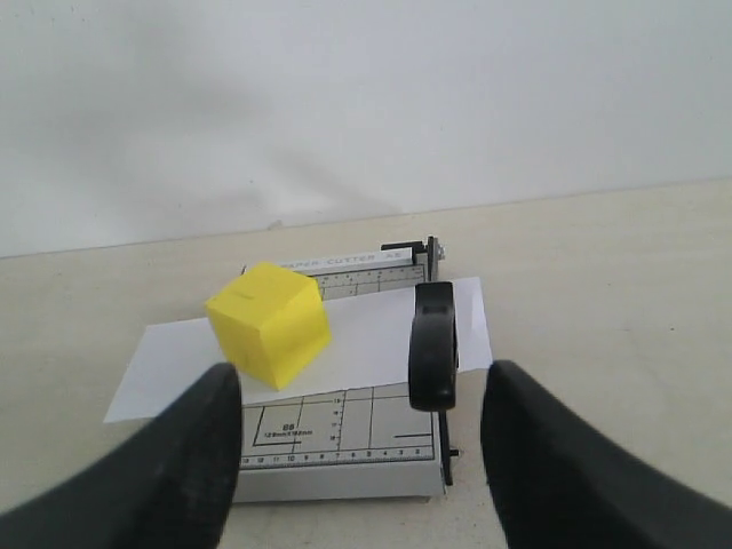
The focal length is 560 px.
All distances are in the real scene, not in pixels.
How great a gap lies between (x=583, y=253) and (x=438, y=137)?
190mm

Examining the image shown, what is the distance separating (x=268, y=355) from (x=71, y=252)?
1.544 feet

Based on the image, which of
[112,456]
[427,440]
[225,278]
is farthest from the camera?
[225,278]

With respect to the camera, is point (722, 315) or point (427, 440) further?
point (722, 315)

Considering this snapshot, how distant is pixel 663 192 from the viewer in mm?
602

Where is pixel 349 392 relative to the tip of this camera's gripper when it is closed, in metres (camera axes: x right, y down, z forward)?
(-0.010, 0.069, 0.276)

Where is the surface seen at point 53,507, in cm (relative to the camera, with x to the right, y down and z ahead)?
(-3.7, 3.1, 6.8)

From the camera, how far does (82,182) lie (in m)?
0.675

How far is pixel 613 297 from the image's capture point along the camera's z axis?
1.577ft

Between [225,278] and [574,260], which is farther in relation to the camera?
[225,278]

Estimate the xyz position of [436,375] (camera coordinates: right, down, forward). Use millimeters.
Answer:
(27, 47, 209)

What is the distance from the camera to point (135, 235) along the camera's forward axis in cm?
71.4

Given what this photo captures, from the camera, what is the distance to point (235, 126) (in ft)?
2.022

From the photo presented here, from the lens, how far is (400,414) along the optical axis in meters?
0.372

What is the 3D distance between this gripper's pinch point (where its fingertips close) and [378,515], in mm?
273

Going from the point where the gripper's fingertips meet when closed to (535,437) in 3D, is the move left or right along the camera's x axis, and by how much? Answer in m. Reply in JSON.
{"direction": "right", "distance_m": 0.027}

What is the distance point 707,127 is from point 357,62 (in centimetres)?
35.8

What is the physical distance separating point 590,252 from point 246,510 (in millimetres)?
376

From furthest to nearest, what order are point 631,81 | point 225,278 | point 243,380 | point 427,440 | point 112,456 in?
1. point 225,278
2. point 631,81
3. point 243,380
4. point 427,440
5. point 112,456

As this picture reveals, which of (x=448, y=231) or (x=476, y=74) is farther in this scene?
(x=448, y=231)

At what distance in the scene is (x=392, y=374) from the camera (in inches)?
15.83

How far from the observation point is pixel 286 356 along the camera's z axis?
0.405 meters

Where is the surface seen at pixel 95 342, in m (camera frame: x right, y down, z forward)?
(-0.266, 0.092, 0.562)

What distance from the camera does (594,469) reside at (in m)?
0.077

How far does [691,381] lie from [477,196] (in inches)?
11.93

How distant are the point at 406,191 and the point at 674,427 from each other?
1.191 feet

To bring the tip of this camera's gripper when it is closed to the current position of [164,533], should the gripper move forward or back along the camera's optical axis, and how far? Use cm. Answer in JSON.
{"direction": "back", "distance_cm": 4.4}
